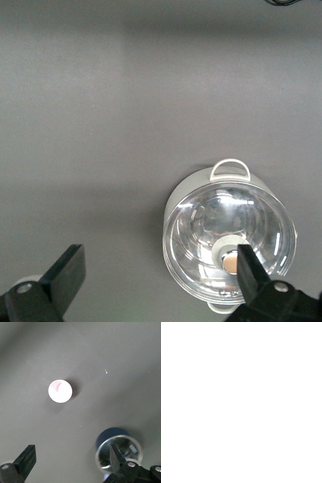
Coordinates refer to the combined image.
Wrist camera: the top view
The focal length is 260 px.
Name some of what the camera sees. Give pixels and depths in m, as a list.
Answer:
- large silver pot (224,228): 0.570 m

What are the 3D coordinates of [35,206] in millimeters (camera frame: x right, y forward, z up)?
(-295, 620, -108)

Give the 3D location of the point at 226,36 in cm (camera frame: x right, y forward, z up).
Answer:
(13.6, 52.5, 25.5)

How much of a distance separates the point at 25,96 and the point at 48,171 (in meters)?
0.172

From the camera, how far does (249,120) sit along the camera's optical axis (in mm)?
550

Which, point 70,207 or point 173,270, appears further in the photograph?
point 70,207

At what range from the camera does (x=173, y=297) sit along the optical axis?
0.637 m

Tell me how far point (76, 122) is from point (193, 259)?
1.270 feet

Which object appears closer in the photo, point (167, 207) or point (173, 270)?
point (173, 270)

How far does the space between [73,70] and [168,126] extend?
0.766ft

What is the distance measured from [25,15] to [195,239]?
1.943 ft

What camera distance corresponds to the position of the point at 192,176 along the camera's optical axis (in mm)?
534

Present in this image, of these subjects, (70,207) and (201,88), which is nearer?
(201,88)

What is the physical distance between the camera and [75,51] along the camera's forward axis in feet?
1.810

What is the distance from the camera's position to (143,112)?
1.849 ft

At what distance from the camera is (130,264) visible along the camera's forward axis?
0.629 metres

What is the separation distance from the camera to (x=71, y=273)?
0.135m

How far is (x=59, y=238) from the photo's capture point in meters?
0.630
